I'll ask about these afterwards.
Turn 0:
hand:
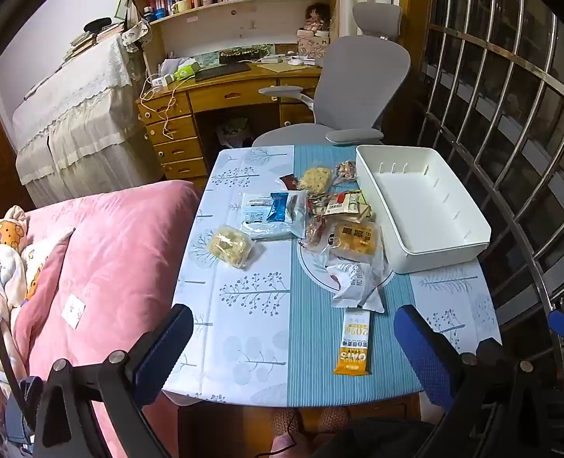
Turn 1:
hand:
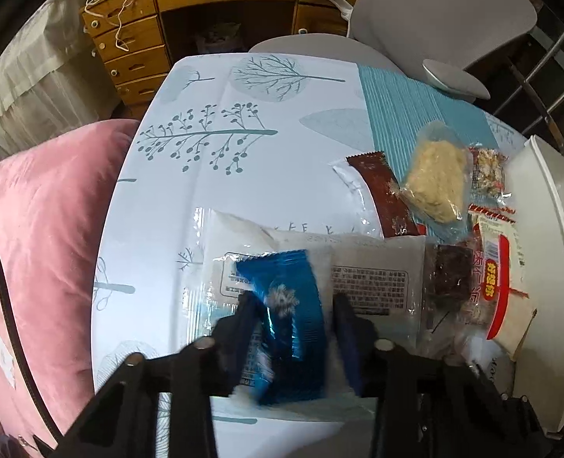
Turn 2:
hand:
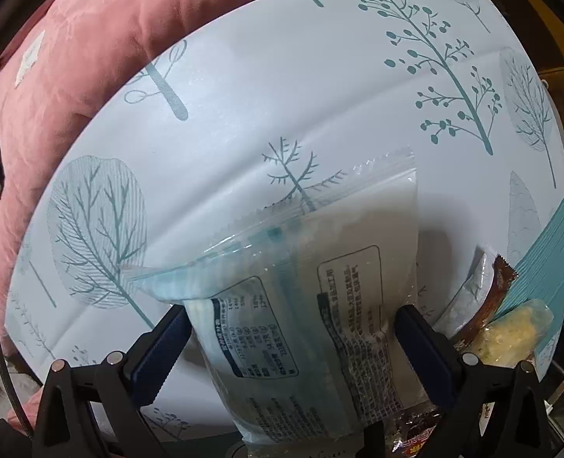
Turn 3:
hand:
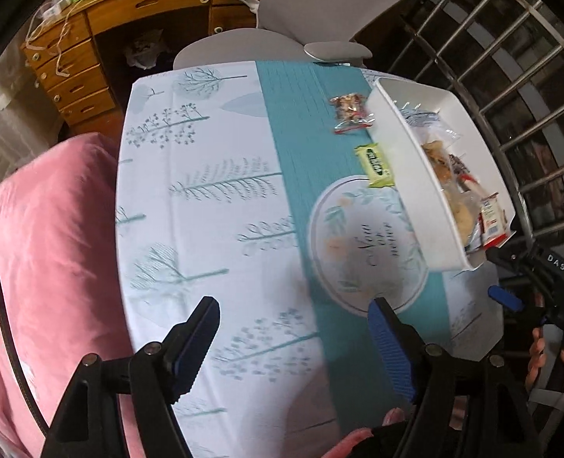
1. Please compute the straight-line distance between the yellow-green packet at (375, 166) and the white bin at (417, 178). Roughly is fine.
7 cm
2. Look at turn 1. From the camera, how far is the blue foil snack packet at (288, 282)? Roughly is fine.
11 cm
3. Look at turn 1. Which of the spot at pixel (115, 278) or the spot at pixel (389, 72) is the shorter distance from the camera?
The spot at pixel (115, 278)
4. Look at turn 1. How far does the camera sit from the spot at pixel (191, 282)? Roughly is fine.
15 cm
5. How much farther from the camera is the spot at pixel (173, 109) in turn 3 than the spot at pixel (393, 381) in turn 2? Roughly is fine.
23 cm
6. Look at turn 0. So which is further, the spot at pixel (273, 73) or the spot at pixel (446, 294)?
The spot at pixel (273, 73)
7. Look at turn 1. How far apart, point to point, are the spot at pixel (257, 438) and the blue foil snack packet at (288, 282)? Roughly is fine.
12 cm
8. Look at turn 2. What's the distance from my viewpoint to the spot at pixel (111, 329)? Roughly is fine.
11 cm
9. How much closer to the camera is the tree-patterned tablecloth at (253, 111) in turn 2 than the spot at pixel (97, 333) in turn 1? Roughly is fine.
5 cm
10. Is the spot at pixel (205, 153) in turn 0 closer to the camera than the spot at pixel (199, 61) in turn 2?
No
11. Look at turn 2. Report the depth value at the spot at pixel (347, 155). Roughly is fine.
9 cm
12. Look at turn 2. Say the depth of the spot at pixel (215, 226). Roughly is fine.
10 cm
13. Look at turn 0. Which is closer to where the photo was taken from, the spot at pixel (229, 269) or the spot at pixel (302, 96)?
The spot at pixel (229, 269)
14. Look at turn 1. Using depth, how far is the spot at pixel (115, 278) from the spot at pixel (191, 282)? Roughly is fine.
7 cm
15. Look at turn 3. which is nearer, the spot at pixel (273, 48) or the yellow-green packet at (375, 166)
The yellow-green packet at (375, 166)
